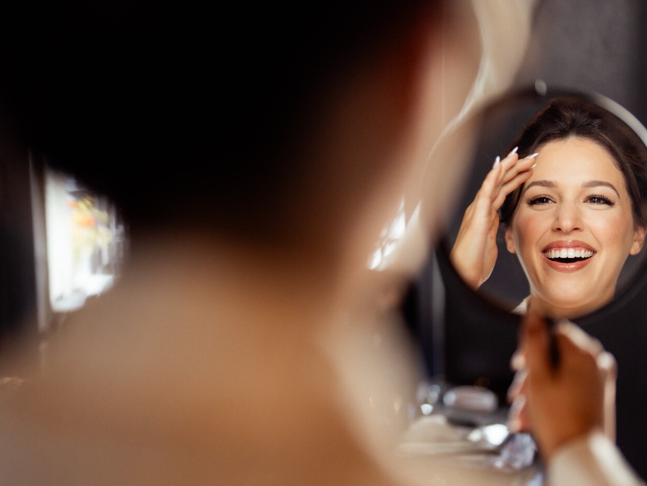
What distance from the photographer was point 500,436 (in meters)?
0.59

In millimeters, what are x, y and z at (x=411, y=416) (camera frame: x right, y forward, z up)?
(111, 601, -220)

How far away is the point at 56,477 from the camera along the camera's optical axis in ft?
1.87

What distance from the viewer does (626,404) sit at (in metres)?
0.59

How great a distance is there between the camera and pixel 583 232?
1.72ft

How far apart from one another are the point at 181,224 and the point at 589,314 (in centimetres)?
50

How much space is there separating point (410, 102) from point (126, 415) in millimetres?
524

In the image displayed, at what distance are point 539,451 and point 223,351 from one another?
15.6 inches

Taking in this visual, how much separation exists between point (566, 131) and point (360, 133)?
235 millimetres

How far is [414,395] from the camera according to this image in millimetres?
602

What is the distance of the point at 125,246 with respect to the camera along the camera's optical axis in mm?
575

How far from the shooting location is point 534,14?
1.89 feet

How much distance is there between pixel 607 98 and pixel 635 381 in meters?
0.35

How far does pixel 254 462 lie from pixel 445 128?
1.54 feet

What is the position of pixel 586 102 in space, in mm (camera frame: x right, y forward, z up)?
(304, 550, 161)

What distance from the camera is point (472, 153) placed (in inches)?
21.8

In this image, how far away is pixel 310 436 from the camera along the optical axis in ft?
1.90

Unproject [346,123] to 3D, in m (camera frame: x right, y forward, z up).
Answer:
(0.03, 0.58, 0.15)
